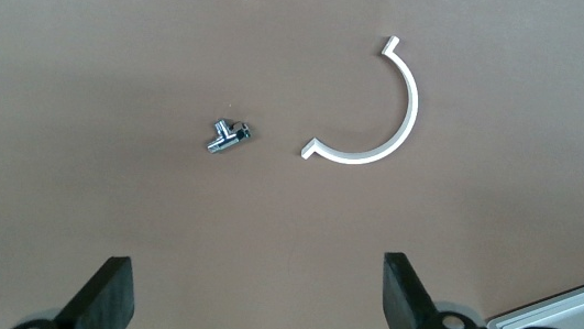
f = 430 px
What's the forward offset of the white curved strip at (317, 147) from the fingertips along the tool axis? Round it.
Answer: 39 cm
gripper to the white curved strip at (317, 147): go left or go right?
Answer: right
